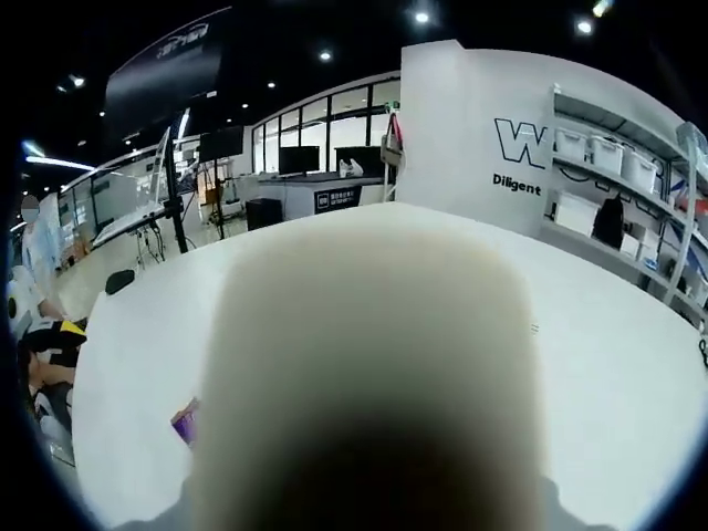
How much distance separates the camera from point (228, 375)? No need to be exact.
Around 0.19 meters.
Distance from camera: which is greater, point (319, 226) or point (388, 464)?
Point (319, 226).
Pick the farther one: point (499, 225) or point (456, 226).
Point (499, 225).
